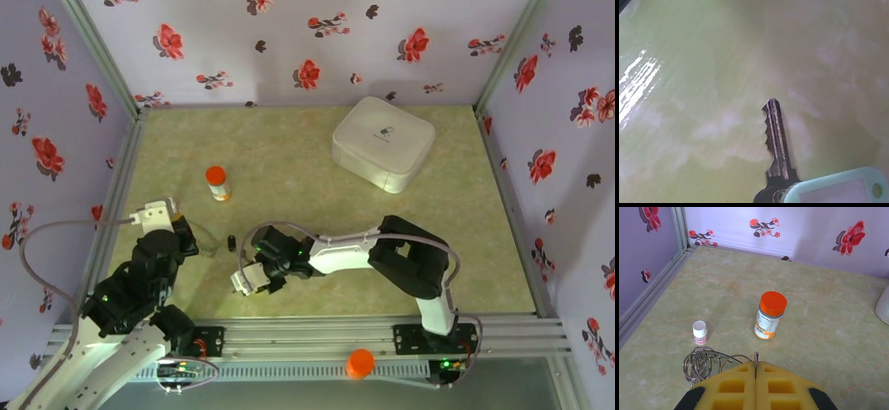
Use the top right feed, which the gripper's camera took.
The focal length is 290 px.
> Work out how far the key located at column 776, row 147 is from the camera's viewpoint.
Estimated at 4.3 inches.
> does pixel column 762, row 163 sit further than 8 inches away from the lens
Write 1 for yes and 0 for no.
0
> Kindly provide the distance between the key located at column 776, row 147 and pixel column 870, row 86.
About 2.1 inches apart.
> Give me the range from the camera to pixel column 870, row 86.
Estimated at 5.0 inches.
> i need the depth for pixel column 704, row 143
Pixel column 704, row 143 sits about 4.1 inches away.
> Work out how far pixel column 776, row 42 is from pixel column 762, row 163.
Somewhere around 2.0 inches.
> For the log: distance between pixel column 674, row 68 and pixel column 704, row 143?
It's about 1.2 inches.
